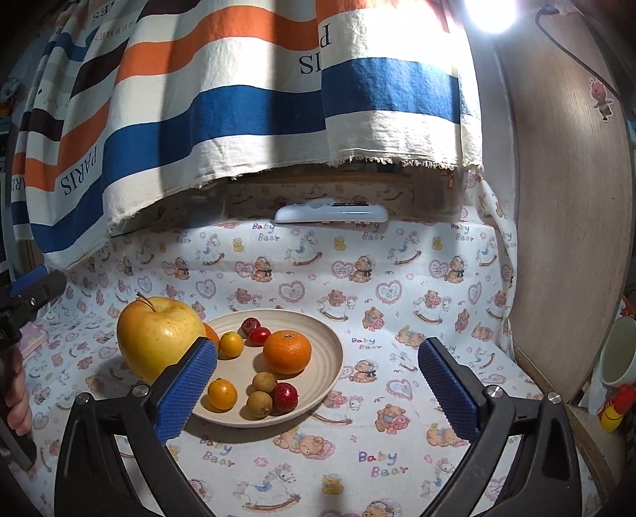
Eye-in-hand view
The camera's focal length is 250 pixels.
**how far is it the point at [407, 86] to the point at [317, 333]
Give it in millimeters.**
Straight line: 298 mm.

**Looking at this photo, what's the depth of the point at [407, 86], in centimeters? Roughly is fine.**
About 18 cm from the camera.

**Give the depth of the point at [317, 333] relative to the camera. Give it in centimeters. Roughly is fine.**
About 29 cm from the camera.

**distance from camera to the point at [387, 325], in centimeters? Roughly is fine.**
About 32 cm.

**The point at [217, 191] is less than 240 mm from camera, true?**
no

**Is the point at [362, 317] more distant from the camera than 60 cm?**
no

